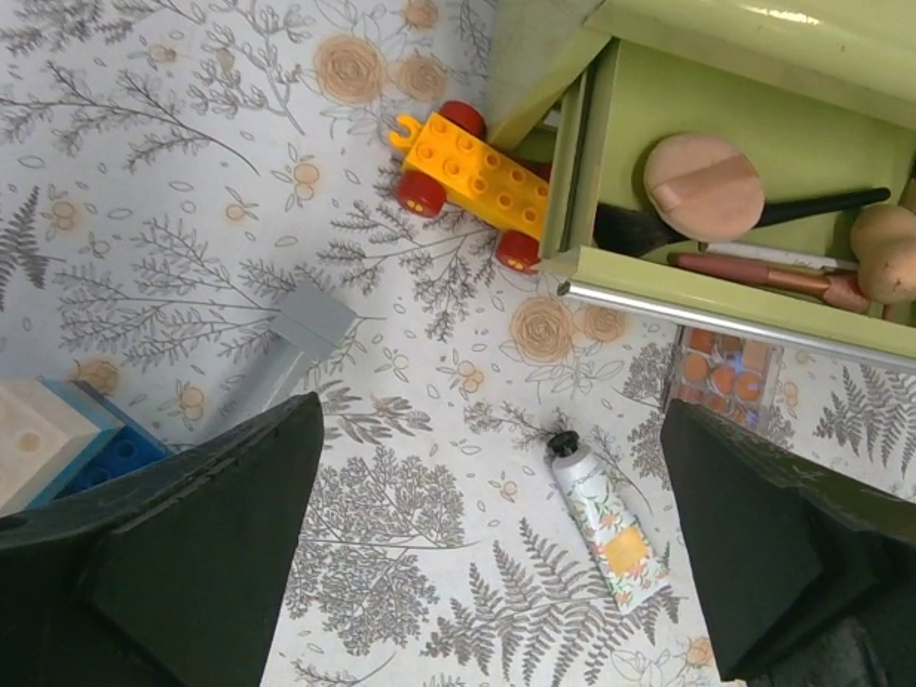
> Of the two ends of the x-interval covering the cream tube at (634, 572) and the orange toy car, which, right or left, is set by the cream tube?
right
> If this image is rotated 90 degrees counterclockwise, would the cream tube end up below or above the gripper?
above
